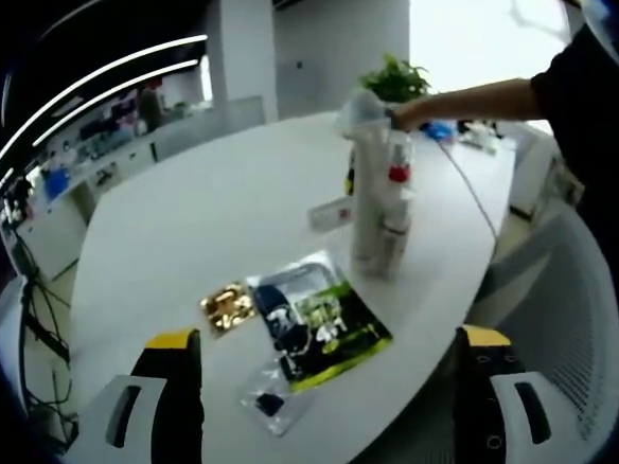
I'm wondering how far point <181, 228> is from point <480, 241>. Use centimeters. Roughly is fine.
56 cm
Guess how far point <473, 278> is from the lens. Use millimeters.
252 mm
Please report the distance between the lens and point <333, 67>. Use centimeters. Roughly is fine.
225 cm
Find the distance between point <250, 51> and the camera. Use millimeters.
1940 mm
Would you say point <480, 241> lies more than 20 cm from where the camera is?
Yes
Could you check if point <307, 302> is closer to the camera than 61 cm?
Yes
